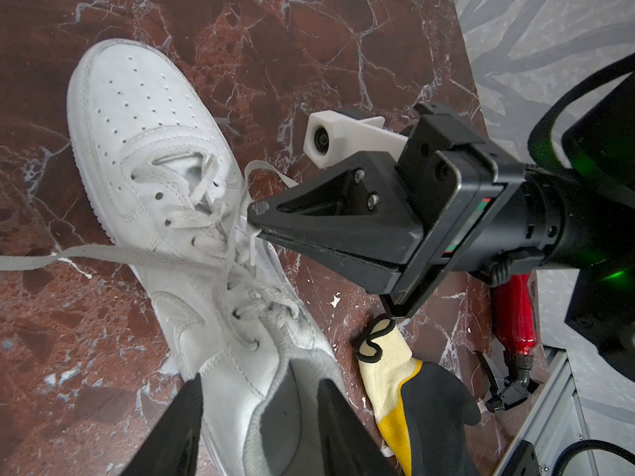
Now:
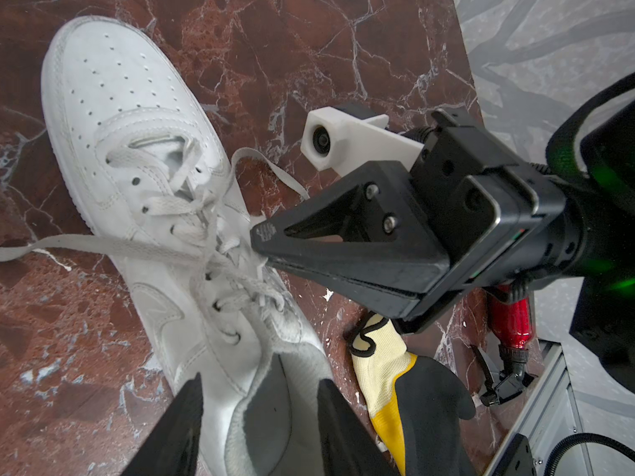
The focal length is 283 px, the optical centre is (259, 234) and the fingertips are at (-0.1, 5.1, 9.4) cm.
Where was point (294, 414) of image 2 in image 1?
[303, 417]
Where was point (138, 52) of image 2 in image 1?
[159, 73]
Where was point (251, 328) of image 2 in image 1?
[268, 335]
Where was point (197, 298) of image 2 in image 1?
[220, 307]
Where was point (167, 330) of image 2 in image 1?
[187, 336]
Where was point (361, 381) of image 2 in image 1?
[368, 386]
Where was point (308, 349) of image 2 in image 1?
[320, 355]
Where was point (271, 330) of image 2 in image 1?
[286, 337]
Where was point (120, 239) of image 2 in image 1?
[143, 250]
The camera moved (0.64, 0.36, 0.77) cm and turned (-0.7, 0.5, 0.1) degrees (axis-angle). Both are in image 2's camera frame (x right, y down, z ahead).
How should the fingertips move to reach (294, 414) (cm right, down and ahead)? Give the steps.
Match in image 1: (303, 417)
Lens distortion: small
Without the rotation = (303, 417) rotated by (0.7, -0.5, -0.1) degrees = (300, 412)
Shift in x = 300 - 294 = 6 px, too small to triangulate
Depth ≈ 16.9 cm
Right of the camera ≈ 2.1 cm
Down from the camera ≈ 10.0 cm
From the fingertips = (right, down, depth) - fingertips = (2.1, 10.0, 16.9) - (-0.1, 5.1, 9.4) = (2.2, 4.9, 7.5) cm
If I closed now, would that point be between the fingertips? no
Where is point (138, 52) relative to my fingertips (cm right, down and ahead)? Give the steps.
Match in image 1: (159, 73)
Lens distortion: small
Without the rotation = (159, 73) rotated by (0.7, -0.5, -0.1) degrees = (155, 68)
Shift in x = 155 - 138 = 17 px
Pixels from centre = 155 - 259 = -104 px
Depth = (focal length * move right - pixels from centre * move ahead) / shift = (283 * 0.64 - (-104) * 0.77) / 17 = (181.12 - (-80.08)) / 17 = 261.2 / 17 = 15.4 cm
Right of the camera ≈ -6.6 cm
Down from the camera ≈ -9.3 cm
From the fingertips = (right, down, depth) - fingertips = (-6.6, -9.3, 15.4) - (-0.1, 5.1, 9.4) = (-6.5, -14.4, 6.0) cm
If I closed now, would that point be between the fingertips? no
